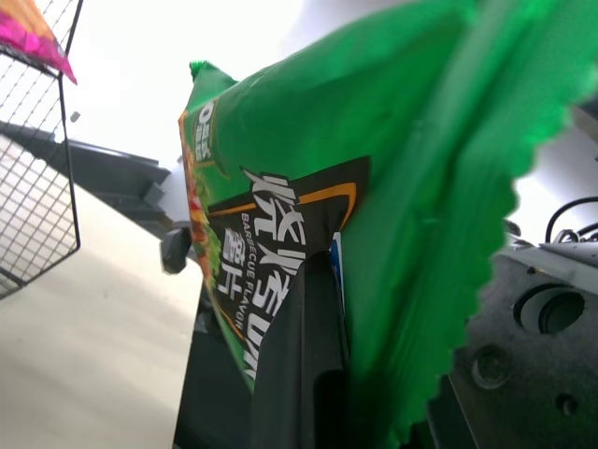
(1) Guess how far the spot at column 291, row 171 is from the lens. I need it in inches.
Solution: Approximately 3.6 in
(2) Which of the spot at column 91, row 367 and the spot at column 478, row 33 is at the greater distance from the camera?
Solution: The spot at column 91, row 367
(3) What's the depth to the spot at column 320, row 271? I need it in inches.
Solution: Approximately 3.1 in
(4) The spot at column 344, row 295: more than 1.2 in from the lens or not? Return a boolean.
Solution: True
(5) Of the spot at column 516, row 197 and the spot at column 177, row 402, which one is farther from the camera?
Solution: The spot at column 177, row 402
